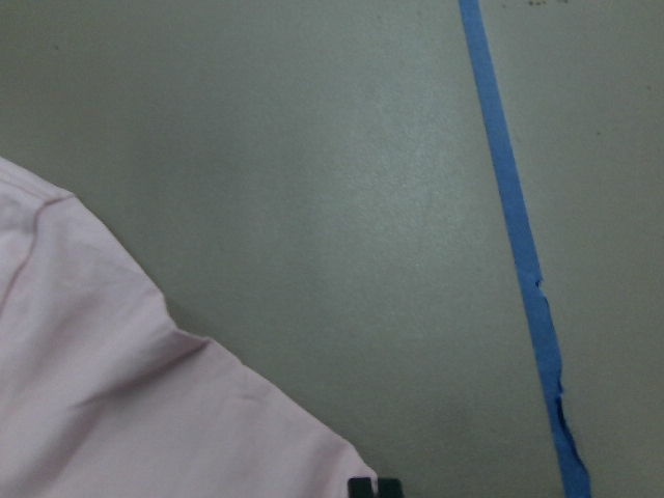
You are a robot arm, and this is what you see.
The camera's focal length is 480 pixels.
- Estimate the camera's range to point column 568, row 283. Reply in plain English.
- It's roughly 198 millimetres from the lens.
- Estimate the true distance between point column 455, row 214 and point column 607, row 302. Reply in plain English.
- About 70 millimetres, straight-line.
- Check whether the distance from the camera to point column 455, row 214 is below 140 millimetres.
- nope
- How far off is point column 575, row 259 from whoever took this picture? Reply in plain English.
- Roughly 201 millimetres.
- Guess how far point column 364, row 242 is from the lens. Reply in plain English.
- Maybe 207 millimetres.
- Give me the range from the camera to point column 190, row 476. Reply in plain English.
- Point column 190, row 476 sits about 178 millimetres away.
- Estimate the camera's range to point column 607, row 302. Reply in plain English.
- I'd say 194 millimetres.
